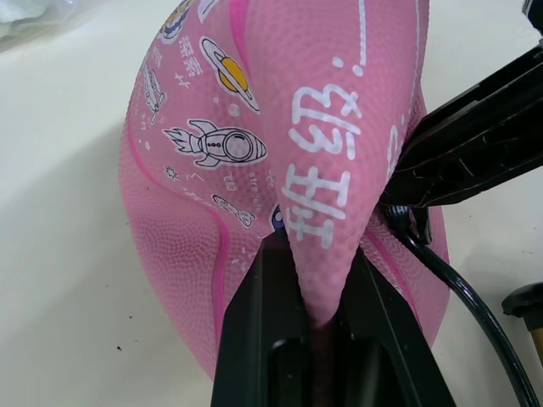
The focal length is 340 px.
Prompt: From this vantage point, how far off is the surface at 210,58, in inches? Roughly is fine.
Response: Somewhere near 4 inches.

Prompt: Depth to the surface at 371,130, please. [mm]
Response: About 61 millimeters.

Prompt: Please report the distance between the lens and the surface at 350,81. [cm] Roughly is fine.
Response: The surface at 350,81 sits about 6 centimeters away.

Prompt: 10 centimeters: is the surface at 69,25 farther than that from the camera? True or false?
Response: true

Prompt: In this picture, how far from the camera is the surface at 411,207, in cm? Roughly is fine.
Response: I'd estimate 13 centimeters.

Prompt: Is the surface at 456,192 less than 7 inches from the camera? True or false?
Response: true

